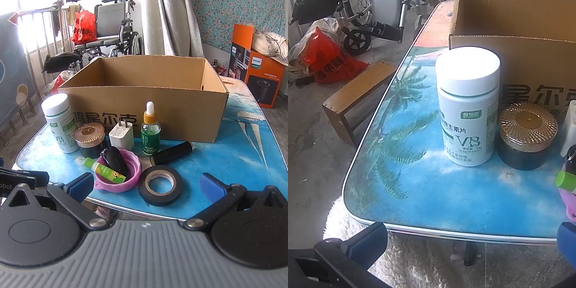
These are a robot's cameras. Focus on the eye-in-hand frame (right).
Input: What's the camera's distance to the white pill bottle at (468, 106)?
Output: ~212 mm.
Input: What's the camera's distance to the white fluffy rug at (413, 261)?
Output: ~254 mm.
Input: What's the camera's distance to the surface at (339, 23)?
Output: ~1391 mm.
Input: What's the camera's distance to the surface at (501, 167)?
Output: ~270 mm.
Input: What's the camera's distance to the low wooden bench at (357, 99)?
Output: ~878 mm.
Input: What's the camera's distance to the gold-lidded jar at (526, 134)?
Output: ~236 mm.
